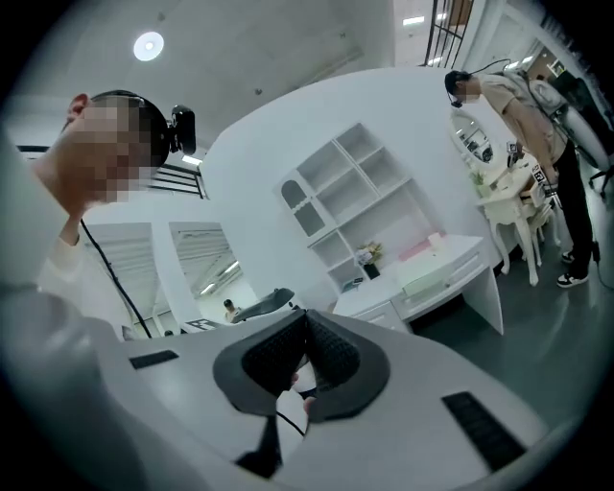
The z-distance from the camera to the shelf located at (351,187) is 1.24 m.
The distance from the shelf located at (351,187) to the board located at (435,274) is 0.99 m.
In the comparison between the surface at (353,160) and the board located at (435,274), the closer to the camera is the board located at (435,274).
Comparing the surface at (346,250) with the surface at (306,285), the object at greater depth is the surface at (306,285).
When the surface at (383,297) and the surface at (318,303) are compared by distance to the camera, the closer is the surface at (383,297).
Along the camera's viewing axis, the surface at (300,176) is 1.16 m out.
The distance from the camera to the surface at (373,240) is 1.21 m.
